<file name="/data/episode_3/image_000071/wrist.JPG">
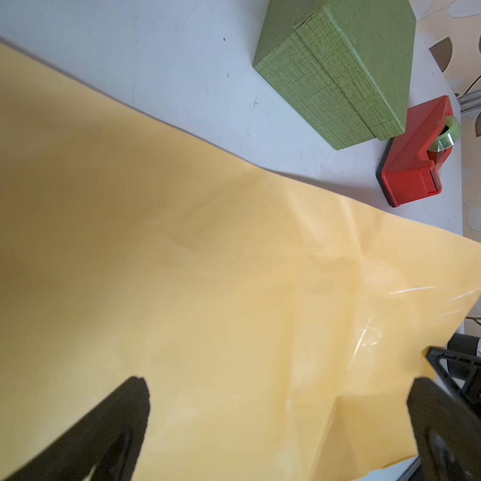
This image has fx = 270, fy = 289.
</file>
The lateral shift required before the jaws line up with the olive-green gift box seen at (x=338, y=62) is 4.6 cm to the right.
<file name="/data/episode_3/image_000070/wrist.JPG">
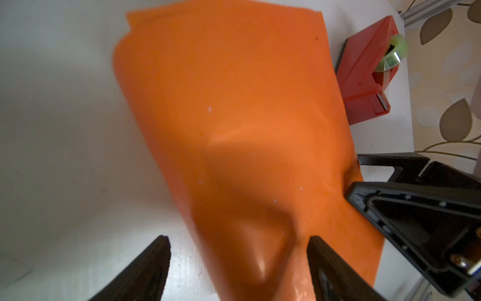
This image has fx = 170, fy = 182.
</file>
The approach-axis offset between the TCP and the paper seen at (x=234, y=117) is 2.0 cm.
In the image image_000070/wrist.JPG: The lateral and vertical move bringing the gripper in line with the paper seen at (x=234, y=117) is 0.2 cm to the left and 6.4 cm up.
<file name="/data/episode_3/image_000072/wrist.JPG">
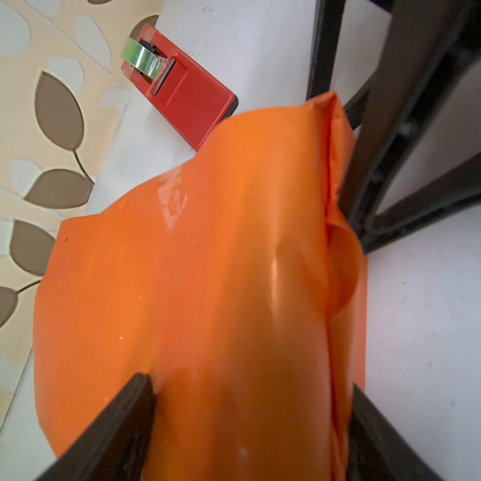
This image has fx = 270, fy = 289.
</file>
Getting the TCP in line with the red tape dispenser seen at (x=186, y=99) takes 4.8 cm to the left and 8.6 cm up.
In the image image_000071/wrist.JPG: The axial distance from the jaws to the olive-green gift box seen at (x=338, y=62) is 17.1 cm.
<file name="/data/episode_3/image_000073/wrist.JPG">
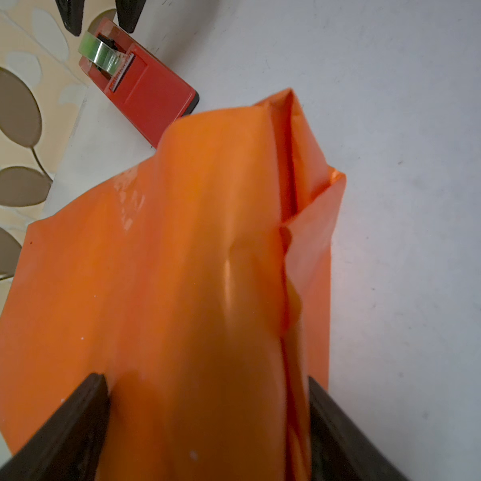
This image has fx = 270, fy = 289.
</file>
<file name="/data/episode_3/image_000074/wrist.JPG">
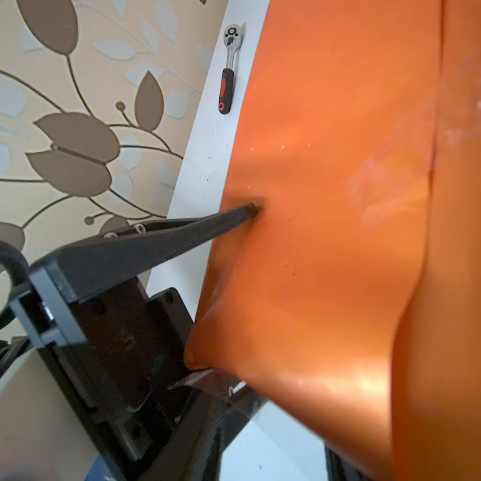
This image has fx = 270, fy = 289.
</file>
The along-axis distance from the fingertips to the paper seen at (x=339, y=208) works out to 1.2 cm.
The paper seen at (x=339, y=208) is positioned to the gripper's right.
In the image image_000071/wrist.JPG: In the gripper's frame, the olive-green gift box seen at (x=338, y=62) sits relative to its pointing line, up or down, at 10.9 cm up.
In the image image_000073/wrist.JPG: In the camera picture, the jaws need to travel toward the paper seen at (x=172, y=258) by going up.
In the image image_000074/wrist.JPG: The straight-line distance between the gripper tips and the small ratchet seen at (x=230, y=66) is 44.8 cm.
